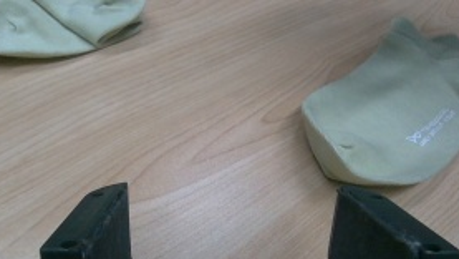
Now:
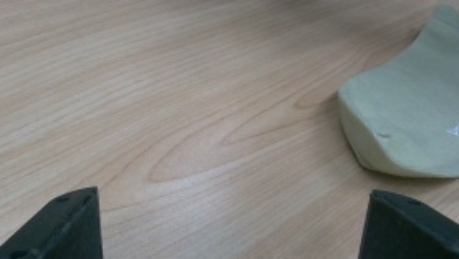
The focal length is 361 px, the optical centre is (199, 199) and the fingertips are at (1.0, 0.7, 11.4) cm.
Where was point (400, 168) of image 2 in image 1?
[361, 177]
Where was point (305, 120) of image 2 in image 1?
[273, 134]
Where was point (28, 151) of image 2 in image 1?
[3, 179]
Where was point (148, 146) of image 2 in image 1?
[121, 168]
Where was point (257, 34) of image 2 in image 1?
[225, 52]
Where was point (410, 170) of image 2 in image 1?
[371, 179]
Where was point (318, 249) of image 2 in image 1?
out of view
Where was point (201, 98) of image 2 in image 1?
[172, 118]
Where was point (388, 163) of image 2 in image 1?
[350, 173]
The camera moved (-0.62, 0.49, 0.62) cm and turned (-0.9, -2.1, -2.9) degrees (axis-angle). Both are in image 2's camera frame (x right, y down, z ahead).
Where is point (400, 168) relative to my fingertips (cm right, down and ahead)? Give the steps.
Match in image 1: (361, 177)
Lens distortion: small
Without the rotation = (361, 177) rotated by (0.9, 2.1, 2.9) degrees = (378, 180)
Shift in x = 378 - 400 = -22 px
Pixels from centre = 378 - 199 = 179 px
Depth = (focal length * move right - pixels from centre * move ahead) / shift = (361 * (-0.62) - 179 * 0.62) / (-22) = (-223.82 - 110.98) / (-22) = -334.8 / (-22) = 15.2 cm
Right of the camera = (x - centre x) * depth / focal length = (400 - 199) * 15.2 / 361 = 8.5 cm
Down from the camera = (y - centre y) * depth / focal length = (168 - 199) * 15.2 / 361 = -1.3 cm
Offset = (right, down, depth) - fingertips = (8.5, -1.3, 15.2) - (1.0, 0.7, 11.4) = (7.5, -2.0, 3.8) cm
Is that point where the fingertips would close? no
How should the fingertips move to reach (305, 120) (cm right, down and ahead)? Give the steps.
Match in image 1: (273, 134)
Lens distortion: small, but the point shifts too little to triangulate reliably
Depth by eye: about 18.0 cm
Right of the camera = (x - centre x) * depth / focal length = (305 - 199) * 18.0 / 361 = 5.3 cm
Down from the camera = (y - centre y) * depth / focal length = (120 - 199) * 18.0 / 361 = -3.9 cm
Offset = (right, down, depth) - fingertips = (5.3, -3.9, 18.0) - (1.0, 0.7, 11.4) = (4.3, -4.6, 6.6) cm
Is that point where the fingertips would close? no
